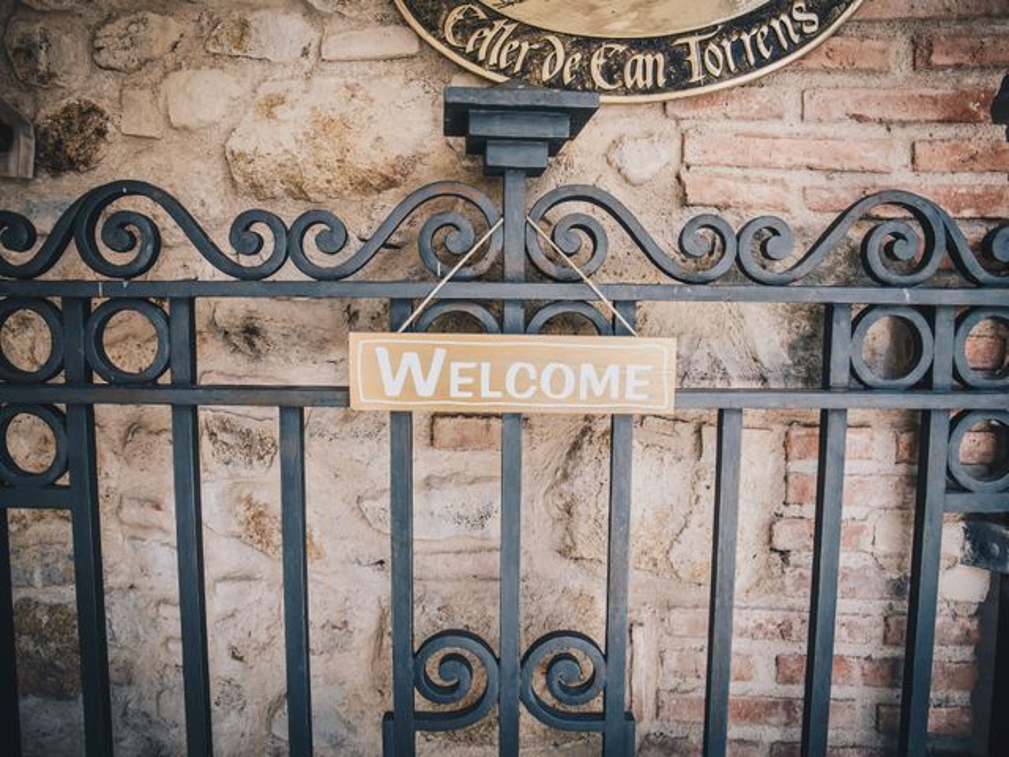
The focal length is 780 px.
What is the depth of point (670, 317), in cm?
106.4
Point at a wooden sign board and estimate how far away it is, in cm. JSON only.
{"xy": [511, 374], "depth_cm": 84.5}
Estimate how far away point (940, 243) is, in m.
0.873
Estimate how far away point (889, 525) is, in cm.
107.7
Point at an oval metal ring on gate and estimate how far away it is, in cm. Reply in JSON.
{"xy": [916, 336], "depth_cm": 89.3}
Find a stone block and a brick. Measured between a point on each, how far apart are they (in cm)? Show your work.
Stone block: at (333, 137), depth ≈ 104.6 cm
Brick: at (789, 152), depth ≈ 104.0 cm
Difference across the image ≈ 60.9 cm
Depth difference = 104.6 − 104.0 = 0.6 cm
Total distance = √(difference across the image² + depth difference²) = √(60.9² + 0.6²) = 60.9 cm
